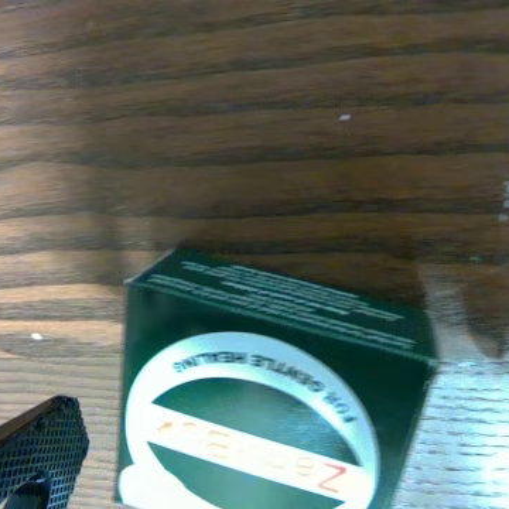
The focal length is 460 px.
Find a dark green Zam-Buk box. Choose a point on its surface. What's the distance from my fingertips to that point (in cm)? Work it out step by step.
Where the fingertips would meet: pixel (286, 418), depth ≈ 9.5 cm
Dark green Zam-Buk box: pixel (279, 365), depth ≈ 9.1 cm
Forward = object depth - fingertip depth = 9.1 - 9.5 = -0.4 cm
Right of the fingertips ≈ -0.1 cm
Down from the fingertips ≈ -1.2 cm
Distance = √(forward² + right² + down²) = √((-0.4)² + (-0.1)² + (-1.2)²) = 1.3 cm
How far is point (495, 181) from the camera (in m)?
0.098
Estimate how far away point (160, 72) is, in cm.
10.5
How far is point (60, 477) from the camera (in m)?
0.087
